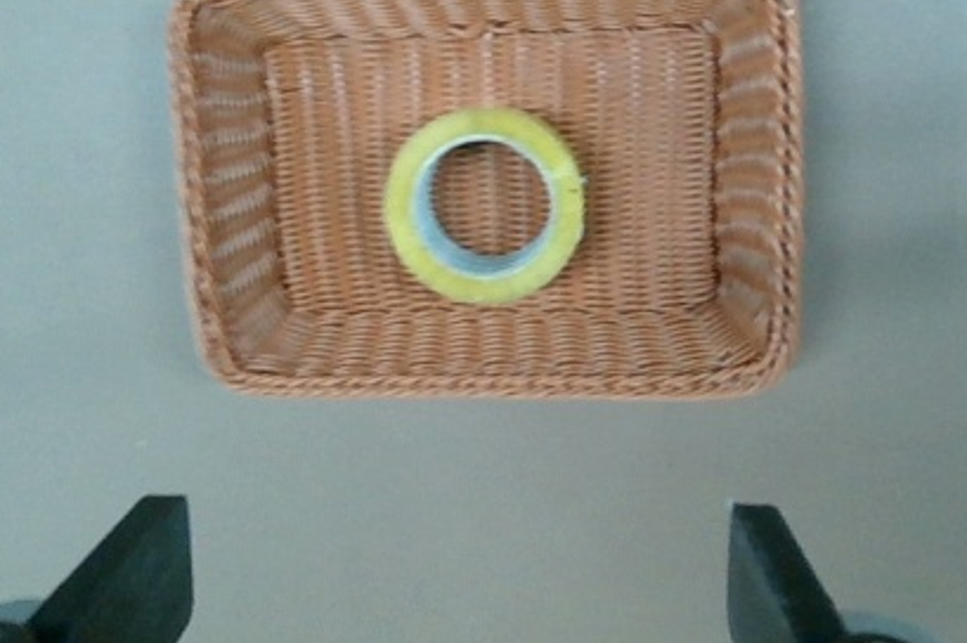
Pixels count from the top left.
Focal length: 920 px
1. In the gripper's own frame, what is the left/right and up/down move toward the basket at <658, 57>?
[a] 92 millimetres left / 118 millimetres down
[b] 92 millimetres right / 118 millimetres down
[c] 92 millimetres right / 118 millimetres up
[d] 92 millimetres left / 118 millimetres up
[c]
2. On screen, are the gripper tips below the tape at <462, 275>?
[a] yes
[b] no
[a]
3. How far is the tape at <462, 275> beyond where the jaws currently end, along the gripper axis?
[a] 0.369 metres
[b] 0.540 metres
[a]
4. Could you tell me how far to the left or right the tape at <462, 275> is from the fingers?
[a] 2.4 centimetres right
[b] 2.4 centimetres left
[b]
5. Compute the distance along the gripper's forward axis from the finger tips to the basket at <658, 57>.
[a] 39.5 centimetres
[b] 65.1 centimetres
[a]
